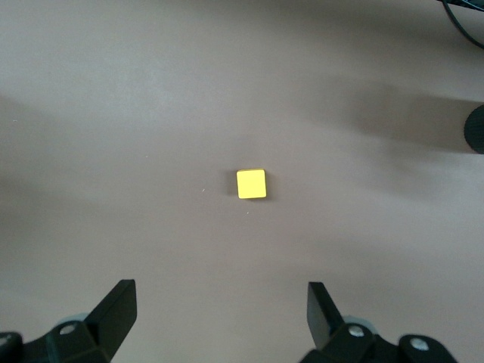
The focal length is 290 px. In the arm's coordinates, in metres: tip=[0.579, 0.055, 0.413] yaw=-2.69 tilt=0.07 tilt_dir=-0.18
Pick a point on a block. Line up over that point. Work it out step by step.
Block: at (251, 184)
Going straight down, the gripper lands at: (248, 197)
Gap right in the picture ≈ 0.007 m
Gap up in the picture ≈ 0.030 m
Picture right, in the arm's axes = (cos(yaw), sin(yaw)) = (cos(-2.69), sin(-2.69)) = (-0.900, -0.436)
Picture up, in the arm's axes = (-sin(yaw), cos(yaw)) = (0.436, -0.900)
Move = gap right · picture right + gap up · picture up = 0.007 · (-0.900, -0.436) + 0.030 · (0.436, -0.900) = (0.007, -0.030) m
Goal = tip + move = (0.579, 0.055) + (0.007, -0.030) = (0.586, 0.025) m
Length of the move = √(0.007² + (-0.030)²) = 0.031 m
Lined up to begin with (within 0.02 m)? 0.031 ≥ 0.02, so no
